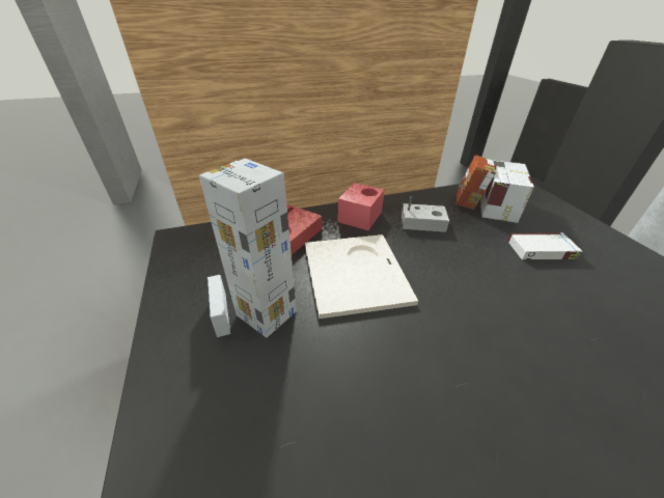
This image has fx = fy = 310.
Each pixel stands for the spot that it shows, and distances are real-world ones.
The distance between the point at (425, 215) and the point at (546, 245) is 19 cm.
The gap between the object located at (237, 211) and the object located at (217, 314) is 1 cm.
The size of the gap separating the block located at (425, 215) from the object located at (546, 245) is 10 cm.
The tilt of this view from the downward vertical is 52°.
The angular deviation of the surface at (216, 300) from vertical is 89°.
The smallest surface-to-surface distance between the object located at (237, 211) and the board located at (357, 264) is 3 cm.
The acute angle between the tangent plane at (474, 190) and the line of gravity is 0°.
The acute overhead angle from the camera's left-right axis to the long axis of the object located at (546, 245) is 2°.
